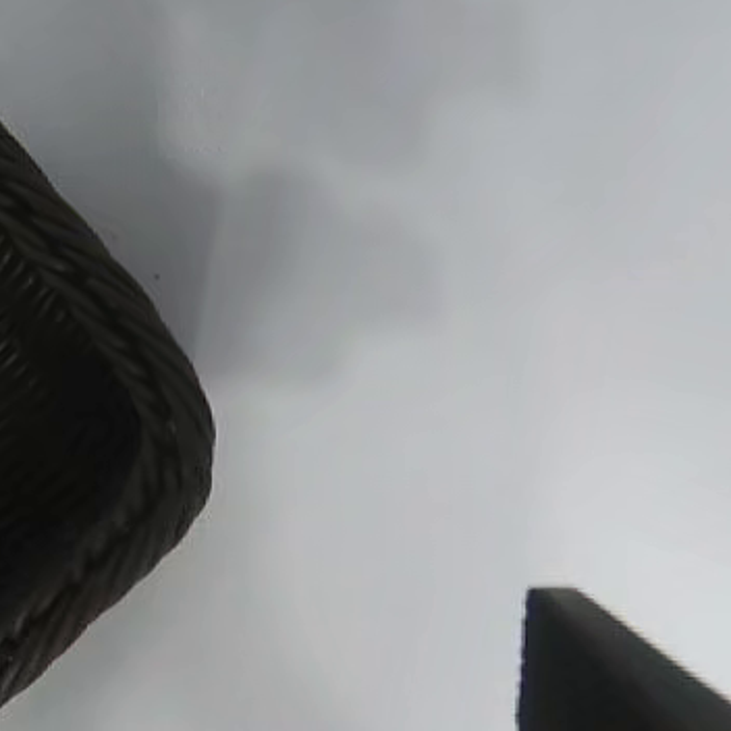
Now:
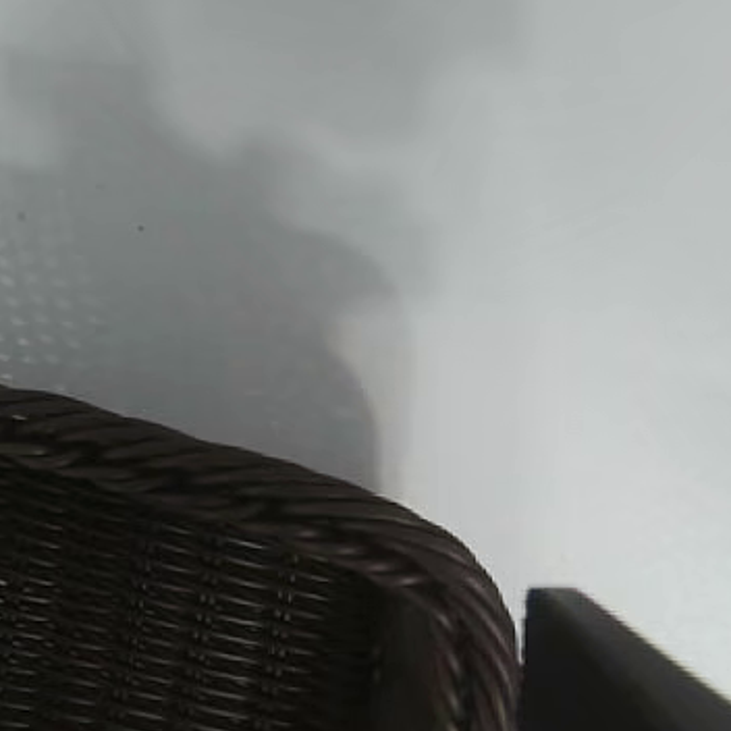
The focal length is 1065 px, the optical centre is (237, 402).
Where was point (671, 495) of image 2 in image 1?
[659, 550]
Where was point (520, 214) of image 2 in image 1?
[503, 271]
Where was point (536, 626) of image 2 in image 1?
on the gripper
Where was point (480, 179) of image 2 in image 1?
[464, 236]
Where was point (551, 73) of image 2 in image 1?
[532, 133]
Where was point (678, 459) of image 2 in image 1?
[664, 514]
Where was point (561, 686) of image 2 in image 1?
on the gripper
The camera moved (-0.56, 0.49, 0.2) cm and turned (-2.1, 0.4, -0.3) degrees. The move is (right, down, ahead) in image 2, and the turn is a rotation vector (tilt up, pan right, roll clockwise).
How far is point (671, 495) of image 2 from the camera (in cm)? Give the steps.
Same point in image 1: (659, 550)
Lens distortion: small
Corrected for the turn = (659, 550) rotated by (2.1, -0.4, 0.3) degrees = (648, 512)
Disparity in x = 648 − 671 = -23 px
Pixels from centre = 648 − 237 = 411 px
Depth = (focal length × move right − pixels from centre × move ahead) ÷ disparity = (1065 × (-0.56) − 411 × 0.2) ÷ (-23) = (-596.4 − 82.2) ÷ (-23) = -678.6 ÷ (-23) = 29.5 cm
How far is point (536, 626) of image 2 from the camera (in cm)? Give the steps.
Same point in image 1: it moves with the camera, so can't triangulate
Depth ≈ 11.6 cm
